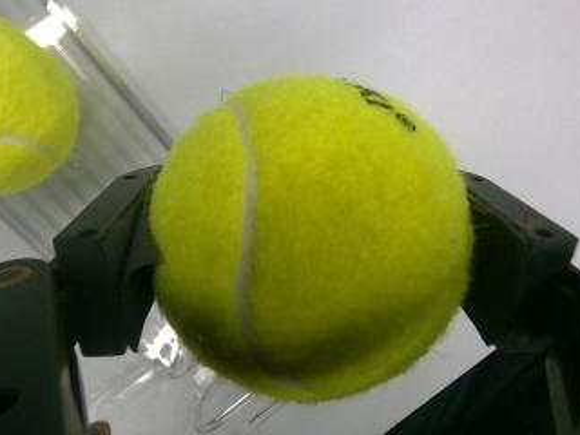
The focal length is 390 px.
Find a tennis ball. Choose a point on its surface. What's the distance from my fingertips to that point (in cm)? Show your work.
Where the fingertips would meet: pixel (296, 200), depth ≈ 10.8 cm
Tennis ball: pixel (312, 222), depth ≈ 6.6 cm
Ahead = object depth - fingertip depth = 6.6 - 10.8 = -4.2 cm
Right of the fingertips ≈ 0.1 cm
Down from the fingertips ≈ 0.5 cm
Straight-line distance = √(ahead² + right² + down²) = √((-4.2)² + 0.1² + 0.5²) = 4.2 cm
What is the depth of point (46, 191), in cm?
19.3
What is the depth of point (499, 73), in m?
0.215
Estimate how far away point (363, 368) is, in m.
0.073
